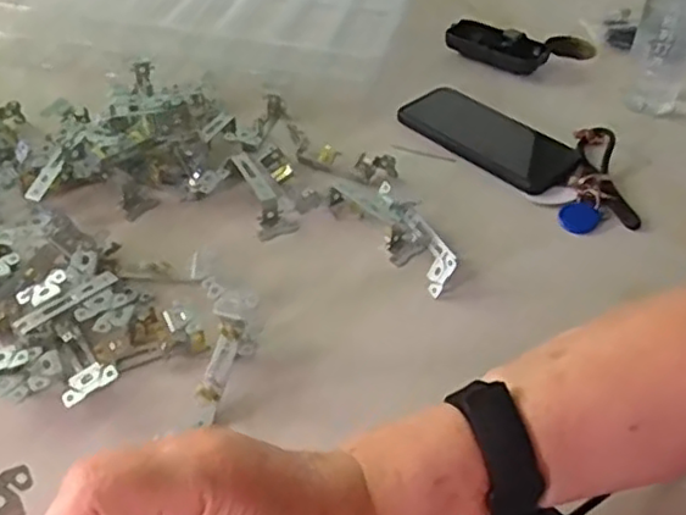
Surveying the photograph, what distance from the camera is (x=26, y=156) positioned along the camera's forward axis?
0.63 m

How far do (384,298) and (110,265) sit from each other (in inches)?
8.00

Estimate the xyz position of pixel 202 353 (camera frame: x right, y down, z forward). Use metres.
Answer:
(-0.093, 0.063, 0.512)

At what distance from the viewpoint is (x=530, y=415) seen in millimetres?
354

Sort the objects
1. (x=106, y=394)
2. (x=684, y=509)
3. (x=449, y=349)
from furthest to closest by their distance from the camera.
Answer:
(x=449, y=349) → (x=106, y=394) → (x=684, y=509)

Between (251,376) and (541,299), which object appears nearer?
(251,376)

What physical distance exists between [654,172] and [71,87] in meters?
0.58

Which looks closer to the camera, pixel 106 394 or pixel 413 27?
pixel 106 394

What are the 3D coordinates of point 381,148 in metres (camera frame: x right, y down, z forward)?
(0.037, -0.104, 0.704)

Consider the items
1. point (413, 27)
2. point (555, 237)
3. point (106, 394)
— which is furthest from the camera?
point (413, 27)

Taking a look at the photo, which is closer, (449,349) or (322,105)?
(449,349)

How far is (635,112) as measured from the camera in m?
0.77

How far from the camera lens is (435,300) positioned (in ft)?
1.83

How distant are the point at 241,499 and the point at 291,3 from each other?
65.3 cm

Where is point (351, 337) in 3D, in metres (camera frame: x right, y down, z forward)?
(0.006, 0.053, 0.524)

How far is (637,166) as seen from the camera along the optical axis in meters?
0.70

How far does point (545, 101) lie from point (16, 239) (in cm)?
51.5

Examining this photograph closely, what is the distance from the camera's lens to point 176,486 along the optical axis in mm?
298

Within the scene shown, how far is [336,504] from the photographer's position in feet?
1.08

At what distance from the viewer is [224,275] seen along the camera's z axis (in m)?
0.55

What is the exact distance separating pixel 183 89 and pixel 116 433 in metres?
0.38

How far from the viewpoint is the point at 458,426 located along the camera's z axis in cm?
35.2

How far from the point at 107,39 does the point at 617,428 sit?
618 millimetres
